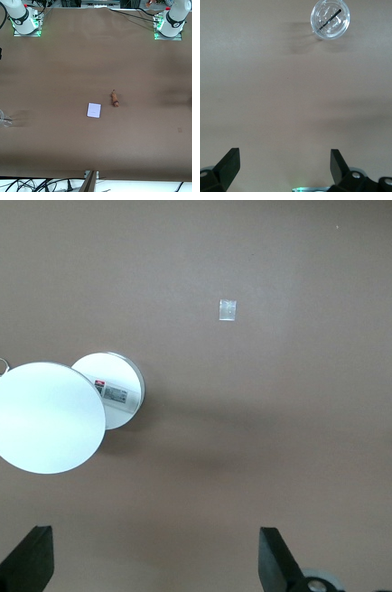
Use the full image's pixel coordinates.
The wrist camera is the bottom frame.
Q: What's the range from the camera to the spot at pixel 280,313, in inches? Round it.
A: Roughly 21 in.
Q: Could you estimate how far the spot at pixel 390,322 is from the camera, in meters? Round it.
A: Looks like 0.54 m.
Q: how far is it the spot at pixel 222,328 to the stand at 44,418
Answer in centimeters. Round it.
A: About 30 cm.
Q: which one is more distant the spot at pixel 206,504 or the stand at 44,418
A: Farther: the spot at pixel 206,504
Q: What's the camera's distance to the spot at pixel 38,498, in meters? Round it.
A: The depth is 0.58 m.
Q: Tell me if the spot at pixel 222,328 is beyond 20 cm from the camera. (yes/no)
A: Yes
